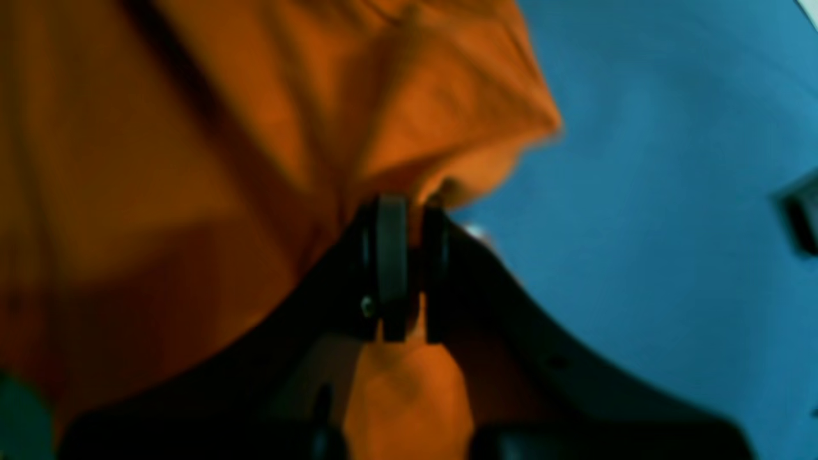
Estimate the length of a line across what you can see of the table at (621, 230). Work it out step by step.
True size ≈ 16.9 cm
Endpoints: (484, 230), (785, 230)
Size in the image = 785 - 484 = 301 px
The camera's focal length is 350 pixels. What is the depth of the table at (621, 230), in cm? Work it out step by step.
Depth = focal length × true size / size in the image = 350 × 16.9 / 301 = 19.7 cm
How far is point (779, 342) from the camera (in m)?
0.186
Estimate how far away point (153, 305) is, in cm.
13.0
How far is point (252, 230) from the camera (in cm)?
13.3
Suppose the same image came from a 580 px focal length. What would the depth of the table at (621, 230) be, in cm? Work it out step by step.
Depth = focal length × true size / size in the image = 580 × 16.9 / 301 = 32.6 cm
